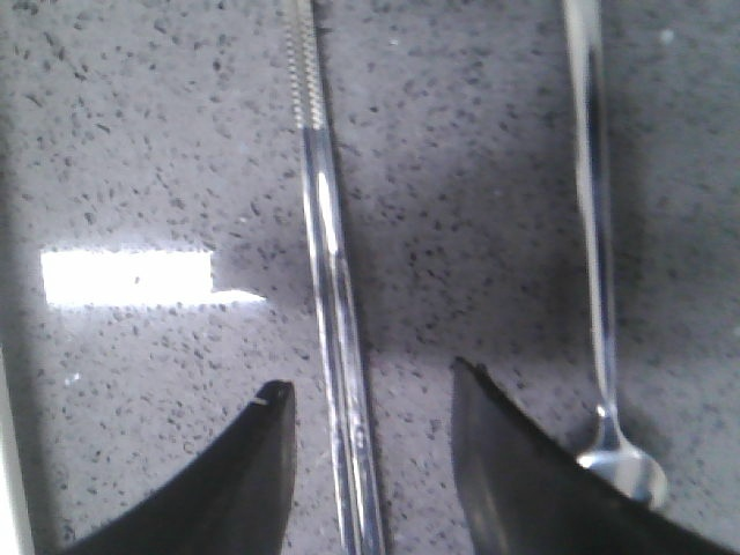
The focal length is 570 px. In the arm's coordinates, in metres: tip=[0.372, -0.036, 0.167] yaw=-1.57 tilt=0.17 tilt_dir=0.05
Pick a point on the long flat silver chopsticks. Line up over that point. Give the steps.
Long flat silver chopsticks: at (328, 289)
Spot straight below the gripper: (380, 341)
Error right in the image ~ -0.015 m
Error up in the image ~ 0.016 m
Image right, in the arm's axes = (cos(yaw), sin(yaw)) = (cos(-1.57), sin(-1.57)) = (0.001, -1.000)
Image up, in the arm's axes = (-sin(yaw), cos(yaw)) = (1.000, 0.001)
Move = error right * image right + error up * image up = -0.015 * (0.001, -1.000) + 0.016 * (1.000, 0.001) = (0.016, 0.015) m
Goal = tip + move = (0.372, -0.036) + (0.016, 0.015) = (0.388, -0.021) m
Distance to move = sqrt(0.016**2 + 0.015**2) = 0.022 m
Lined up to begin with (within 0.02 m)? 0.022 >= 0.02, so no
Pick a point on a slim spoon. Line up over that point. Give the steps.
Slim spoon: at (600, 265)
Spot straight below the gripper: (380, 341)
Error right in the image ~ 0.062 m
Error up in the image ~ 0.021 m
Image right, in the arm's axes = (cos(yaw), sin(yaw)) = (cos(-1.57), sin(-1.57)) = (0.001, -1.000)
Image up, in the arm's axes = (-sin(yaw), cos(yaw)) = (1.000, 0.001)
Move = error right * image right + error up * image up = 0.062 * (0.001, -1.000) + 0.021 * (1.000, 0.001) = (0.021, -0.062) m
Goal = tip + move = (0.372, -0.036) + (0.021, -0.062) = (0.393, -0.098) m
Distance to move = sqrt(0.021**2 + (-0.062)**2) = 0.065 m
Lined up to begin with (within 0.02 m)? 0.065 >= 0.02, so no
